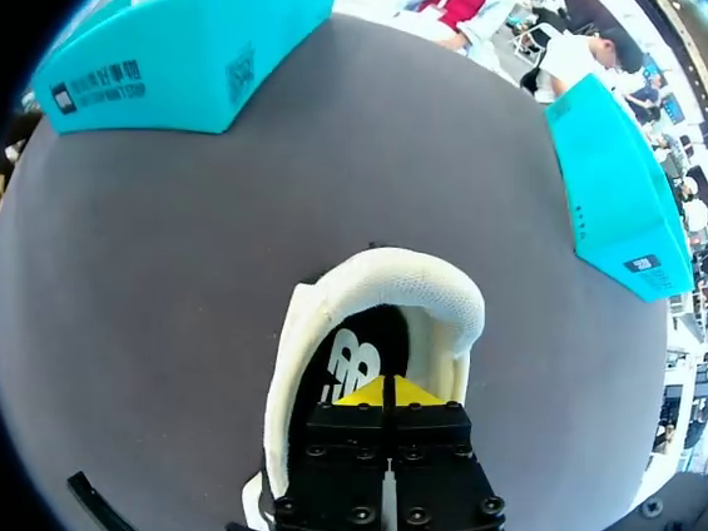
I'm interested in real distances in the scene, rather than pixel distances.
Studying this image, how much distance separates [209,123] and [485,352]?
1.001ft

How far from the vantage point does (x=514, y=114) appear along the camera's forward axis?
29.5 cm

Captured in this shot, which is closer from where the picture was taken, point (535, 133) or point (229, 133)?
point (229, 133)

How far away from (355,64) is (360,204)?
0.199m

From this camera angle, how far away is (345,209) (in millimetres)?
197

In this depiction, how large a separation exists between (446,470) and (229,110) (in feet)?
0.860

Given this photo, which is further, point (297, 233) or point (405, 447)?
point (297, 233)

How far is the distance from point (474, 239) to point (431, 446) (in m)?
0.188

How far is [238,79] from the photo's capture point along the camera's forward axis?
0.539 ft

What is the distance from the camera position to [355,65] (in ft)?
0.811

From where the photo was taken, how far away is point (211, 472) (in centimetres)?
12.6

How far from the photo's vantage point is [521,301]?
0.689ft

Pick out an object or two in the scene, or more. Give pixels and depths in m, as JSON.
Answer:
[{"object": "insole", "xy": [347, 363], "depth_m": 0.127}]

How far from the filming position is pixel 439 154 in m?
0.232

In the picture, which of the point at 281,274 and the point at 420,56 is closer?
the point at 281,274

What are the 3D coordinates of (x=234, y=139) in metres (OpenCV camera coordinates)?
(-0.106, -0.108, 0.194)

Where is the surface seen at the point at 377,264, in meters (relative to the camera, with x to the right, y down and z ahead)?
(0.008, 0.000, 0.087)

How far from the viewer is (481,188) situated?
233 mm
